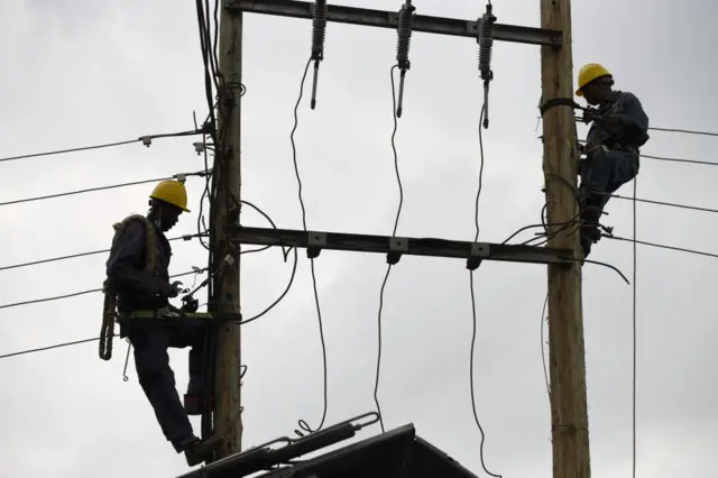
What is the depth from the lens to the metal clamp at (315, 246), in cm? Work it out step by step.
Edge pixels: (312, 231), (312, 259)
Physical span across the line of sight ≈ 19.0 cm
Span in pixels = 259 − 231 = 28 px
Focal length ≈ 1500 px
Depth = focal length × physical span ÷ span in pixels = 1500 × 19.0 ÷ 28 = 1017.9 cm
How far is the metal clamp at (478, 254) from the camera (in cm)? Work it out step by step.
Edge pixels: (475, 241), (475, 270)
Physical span across the line of sight ≈ 20.2 cm
Span in pixels = 270 − 241 = 29 px
Depth = focal length × physical span ÷ span in pixels = 1500 × 20.2 ÷ 29 = 1044.8 cm
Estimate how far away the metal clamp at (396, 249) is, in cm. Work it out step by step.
Edge pixels: (394, 236), (394, 265)
Physical span across the line of sight ≈ 19.9 cm
Span in pixels = 265 − 236 = 29 px
Depth = focal length × physical span ÷ span in pixels = 1500 × 19.9 ÷ 29 = 1029.3 cm
